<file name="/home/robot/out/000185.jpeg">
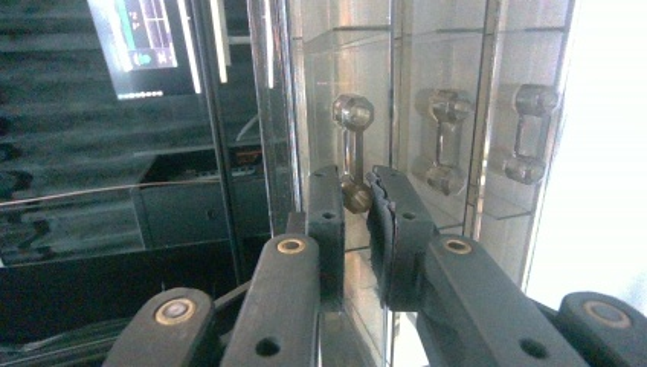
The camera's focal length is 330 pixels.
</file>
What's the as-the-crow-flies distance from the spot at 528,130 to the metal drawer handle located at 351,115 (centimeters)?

5.9 centimetres

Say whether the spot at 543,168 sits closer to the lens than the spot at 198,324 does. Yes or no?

no

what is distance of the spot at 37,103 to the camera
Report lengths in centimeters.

162.9 centimetres

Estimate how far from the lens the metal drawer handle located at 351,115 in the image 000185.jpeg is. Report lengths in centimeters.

9.0 centimetres

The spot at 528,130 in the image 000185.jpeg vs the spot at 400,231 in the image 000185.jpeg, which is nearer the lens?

the spot at 400,231 in the image 000185.jpeg

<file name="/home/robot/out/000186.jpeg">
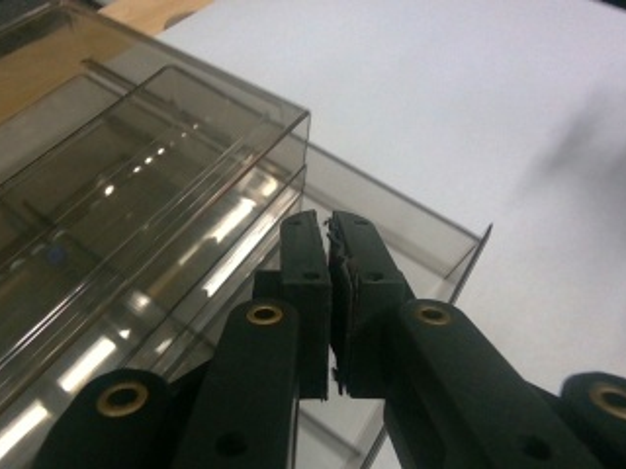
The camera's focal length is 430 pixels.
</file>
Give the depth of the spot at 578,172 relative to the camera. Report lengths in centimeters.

29.5 centimetres

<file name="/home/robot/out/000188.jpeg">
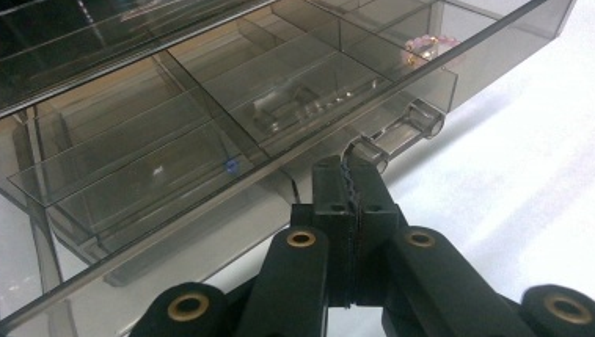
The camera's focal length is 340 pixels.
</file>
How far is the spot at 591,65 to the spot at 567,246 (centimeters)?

16.3 centimetres

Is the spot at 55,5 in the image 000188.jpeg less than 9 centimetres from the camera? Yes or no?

no

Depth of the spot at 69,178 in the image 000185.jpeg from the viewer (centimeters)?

175.2 centimetres

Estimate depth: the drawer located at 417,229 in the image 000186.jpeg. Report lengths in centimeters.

25.6 centimetres

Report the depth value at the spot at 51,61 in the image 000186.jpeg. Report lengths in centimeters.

18.4 centimetres

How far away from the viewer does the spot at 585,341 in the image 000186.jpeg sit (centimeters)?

22.9 centimetres

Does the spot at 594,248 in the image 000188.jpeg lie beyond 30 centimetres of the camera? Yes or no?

no

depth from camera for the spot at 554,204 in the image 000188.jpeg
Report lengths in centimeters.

17.3 centimetres

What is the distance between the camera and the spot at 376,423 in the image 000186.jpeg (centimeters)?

19.6 centimetres

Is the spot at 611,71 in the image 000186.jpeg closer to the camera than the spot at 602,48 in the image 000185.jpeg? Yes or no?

no

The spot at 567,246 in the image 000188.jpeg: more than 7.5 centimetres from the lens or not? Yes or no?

yes

